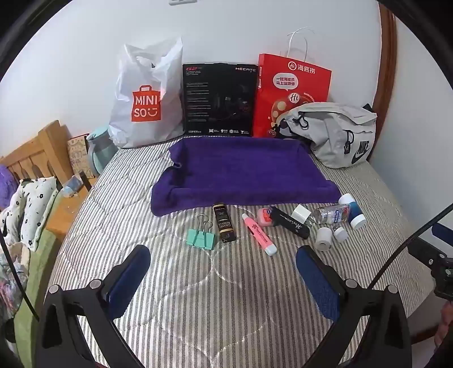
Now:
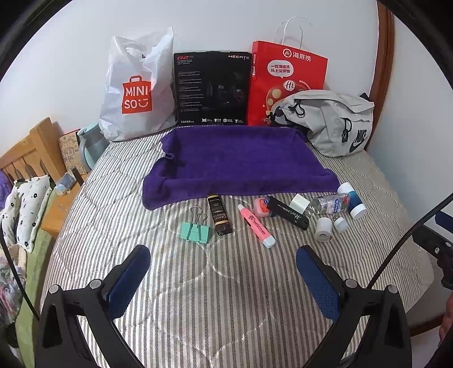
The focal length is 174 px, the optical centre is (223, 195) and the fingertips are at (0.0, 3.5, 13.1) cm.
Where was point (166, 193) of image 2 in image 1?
[174, 201]
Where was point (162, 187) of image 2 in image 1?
[170, 195]
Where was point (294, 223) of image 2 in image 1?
[295, 233]
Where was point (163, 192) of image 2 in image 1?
[171, 200]
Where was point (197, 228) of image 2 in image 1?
[203, 235]
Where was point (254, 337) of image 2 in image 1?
[253, 339]
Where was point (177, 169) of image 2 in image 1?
[185, 178]
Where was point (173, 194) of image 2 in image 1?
[181, 202]
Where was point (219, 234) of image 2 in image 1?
[223, 241]
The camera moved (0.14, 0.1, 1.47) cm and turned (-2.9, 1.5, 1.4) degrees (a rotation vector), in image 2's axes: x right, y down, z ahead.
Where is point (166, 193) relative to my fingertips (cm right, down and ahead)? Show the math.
Match in image 1: (174, 201)
Lens distortion: small
Without the rotation = (174, 201) rotated by (2.9, -1.5, -1.4) degrees = (169, 193)
Parallax in x = 169 − 166 = 3 px, too small to triangulate
Estimated depth ≈ 28.6 cm
Right of the camera ≈ -9.8 cm
Down from the camera ≈ -0.4 cm
From the fingertips = (right, down, depth) − fingertips = (-9.8, -0.4, 28.6) − (0.0, 3.5, 13.1) = (-9.8, -3.9, 15.5) cm
Between the fingers? no
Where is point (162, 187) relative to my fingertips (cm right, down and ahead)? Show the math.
Match in image 1: (170, 195)
Lens distortion: small
Without the rotation = (170, 195) rotated by (2.9, -1.5, -1.4) degrees = (165, 188)
Parallax in x = 165 − 162 = 3 px, too small to triangulate
Estimated depth ≈ 27.8 cm
Right of the camera ≈ -10.3 cm
Down from the camera ≈ -1.4 cm
From the fingertips = (right, down, depth) − fingertips = (-10.3, -1.4, 27.8) − (0.0, 3.5, 13.1) = (-10.3, -4.9, 14.7) cm
Between the fingers? no
